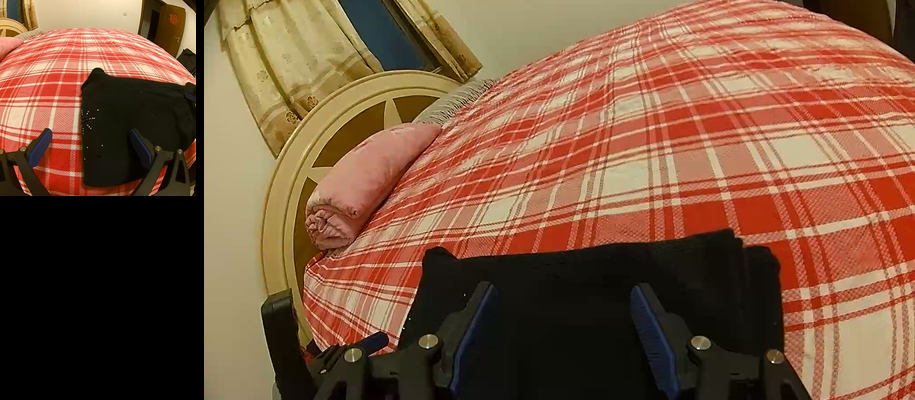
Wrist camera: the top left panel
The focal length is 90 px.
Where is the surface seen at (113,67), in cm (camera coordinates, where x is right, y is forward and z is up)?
(4.7, 25.6, 9.0)

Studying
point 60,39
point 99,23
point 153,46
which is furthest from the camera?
point 99,23

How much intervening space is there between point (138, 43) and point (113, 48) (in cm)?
34.3

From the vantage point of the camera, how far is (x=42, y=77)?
18.8cm

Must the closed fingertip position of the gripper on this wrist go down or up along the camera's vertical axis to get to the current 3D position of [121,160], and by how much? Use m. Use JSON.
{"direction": "down", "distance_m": 0.030}

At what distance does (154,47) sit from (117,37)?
38.2cm

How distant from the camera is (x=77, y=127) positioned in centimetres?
12.4

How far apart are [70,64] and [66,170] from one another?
0.789 feet

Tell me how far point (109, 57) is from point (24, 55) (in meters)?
0.404

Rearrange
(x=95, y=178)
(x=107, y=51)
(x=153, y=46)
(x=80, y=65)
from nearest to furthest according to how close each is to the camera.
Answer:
(x=95, y=178), (x=80, y=65), (x=107, y=51), (x=153, y=46)

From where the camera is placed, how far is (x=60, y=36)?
1.844 ft

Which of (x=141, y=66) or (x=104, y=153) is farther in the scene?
(x=141, y=66)

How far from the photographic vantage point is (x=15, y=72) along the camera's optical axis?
8.14 inches

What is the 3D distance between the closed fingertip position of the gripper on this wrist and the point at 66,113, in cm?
4.2

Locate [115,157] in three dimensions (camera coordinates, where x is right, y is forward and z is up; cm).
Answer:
(2.1, 9.0, -6.8)

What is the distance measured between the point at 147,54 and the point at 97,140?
0.485 m

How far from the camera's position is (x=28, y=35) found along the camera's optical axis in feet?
2.170

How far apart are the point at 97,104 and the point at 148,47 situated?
2.200ft

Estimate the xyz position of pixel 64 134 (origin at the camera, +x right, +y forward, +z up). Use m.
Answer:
(-0.047, 0.115, -0.050)

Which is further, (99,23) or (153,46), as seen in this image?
(99,23)

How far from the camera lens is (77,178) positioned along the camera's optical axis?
8.2 cm

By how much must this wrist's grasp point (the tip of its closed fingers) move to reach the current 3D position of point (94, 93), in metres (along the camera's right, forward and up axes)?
(0.005, 0.012, 0.048)

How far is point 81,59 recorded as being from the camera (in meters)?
0.268

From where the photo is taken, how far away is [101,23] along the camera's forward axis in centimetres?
153.1

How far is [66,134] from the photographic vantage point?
0.116 metres

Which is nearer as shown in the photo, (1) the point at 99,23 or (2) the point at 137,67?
(2) the point at 137,67

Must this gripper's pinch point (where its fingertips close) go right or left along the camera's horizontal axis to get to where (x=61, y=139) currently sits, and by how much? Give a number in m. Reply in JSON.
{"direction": "left", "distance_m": 0.039}
